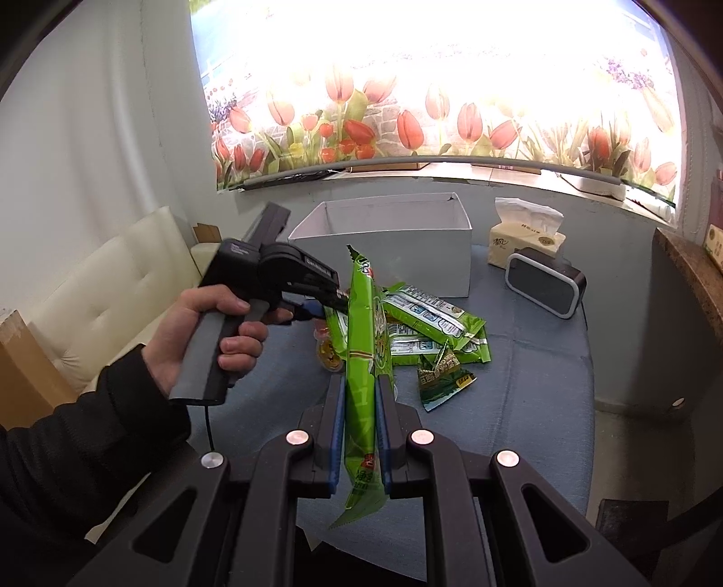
Of the spot at pixel 512,286 and the spot at pixel 259,117, the one farther from the camera is the spot at pixel 259,117.
Between the spot at pixel 143,297 and the spot at pixel 537,269, the greater distance from the camera belongs to the spot at pixel 143,297.
Along the camera's viewing axis, the spot at pixel 474,303 is 41 cm out.
The spot at pixel 296,413 lies at roughly 31 cm from the camera.
The camera sees the spot at pixel 178,430 at a depth of 21 cm.
